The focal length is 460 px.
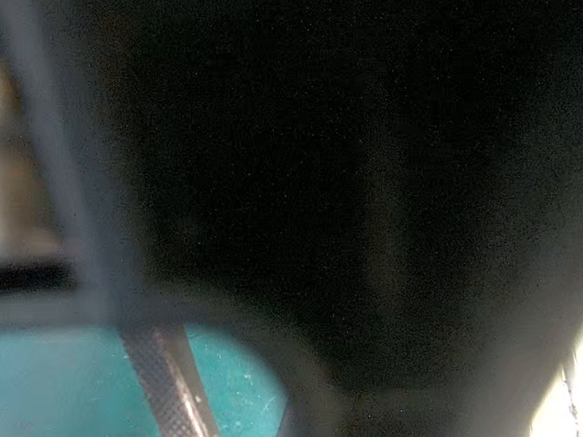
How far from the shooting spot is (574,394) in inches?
11.46

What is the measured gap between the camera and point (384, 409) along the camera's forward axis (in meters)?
0.029

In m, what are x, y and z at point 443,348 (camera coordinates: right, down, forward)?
(0.009, 0.008, 0.029)

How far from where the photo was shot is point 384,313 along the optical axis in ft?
0.095

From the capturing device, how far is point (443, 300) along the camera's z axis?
0.094ft

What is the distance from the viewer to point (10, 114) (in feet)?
0.089

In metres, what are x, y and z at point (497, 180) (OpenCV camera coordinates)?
(0.011, -0.002, 0.028)

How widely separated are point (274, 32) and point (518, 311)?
2.0 centimetres

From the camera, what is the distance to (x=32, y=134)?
0.089 ft

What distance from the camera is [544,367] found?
3.1cm

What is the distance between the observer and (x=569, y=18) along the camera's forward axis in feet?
0.097

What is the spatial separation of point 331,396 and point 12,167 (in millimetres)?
24

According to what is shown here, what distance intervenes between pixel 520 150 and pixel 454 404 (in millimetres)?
14

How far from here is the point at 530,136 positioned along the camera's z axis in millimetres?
28

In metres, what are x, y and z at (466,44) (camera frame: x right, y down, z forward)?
(0.009, -0.008, 0.029)
